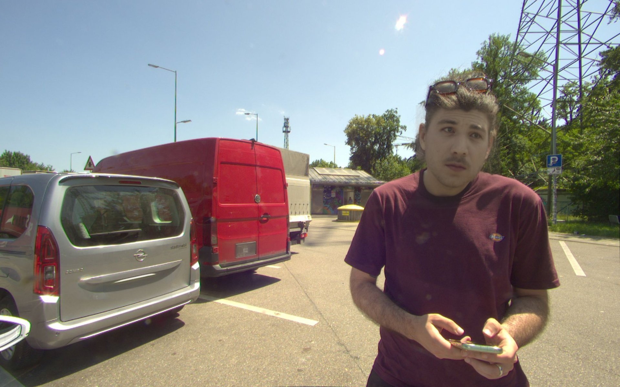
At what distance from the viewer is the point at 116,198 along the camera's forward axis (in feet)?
10.3

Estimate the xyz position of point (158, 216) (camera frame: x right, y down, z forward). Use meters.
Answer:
(-1.74, 0.19, 3.64)

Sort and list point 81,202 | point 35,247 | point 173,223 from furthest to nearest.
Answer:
point 173,223, point 81,202, point 35,247

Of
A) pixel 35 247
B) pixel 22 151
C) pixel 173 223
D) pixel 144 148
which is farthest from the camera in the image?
pixel 22 151

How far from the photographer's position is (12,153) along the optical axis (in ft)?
218

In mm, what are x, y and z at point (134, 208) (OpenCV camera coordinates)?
(-1821, 92, 3284)

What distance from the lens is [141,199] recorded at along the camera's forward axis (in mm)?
4132

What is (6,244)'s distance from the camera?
2.88m

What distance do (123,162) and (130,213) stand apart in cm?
403

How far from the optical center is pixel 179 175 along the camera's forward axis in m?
5.39

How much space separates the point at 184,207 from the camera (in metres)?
3.83

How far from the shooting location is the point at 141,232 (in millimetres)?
3291

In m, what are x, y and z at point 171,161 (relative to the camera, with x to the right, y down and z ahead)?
(-2.46, -0.64, 5.60)

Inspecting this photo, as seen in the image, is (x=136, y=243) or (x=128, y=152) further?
(x=128, y=152)

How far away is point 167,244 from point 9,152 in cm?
8841

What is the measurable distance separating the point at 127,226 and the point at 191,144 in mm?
2370

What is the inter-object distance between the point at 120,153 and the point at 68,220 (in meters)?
4.70

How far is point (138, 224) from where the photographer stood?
134 inches

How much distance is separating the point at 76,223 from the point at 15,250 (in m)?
0.49

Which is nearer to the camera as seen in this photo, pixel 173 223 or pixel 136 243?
pixel 136 243

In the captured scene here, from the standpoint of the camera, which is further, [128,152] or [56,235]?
[128,152]

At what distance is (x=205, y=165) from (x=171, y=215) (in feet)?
4.43

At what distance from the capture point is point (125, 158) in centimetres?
667
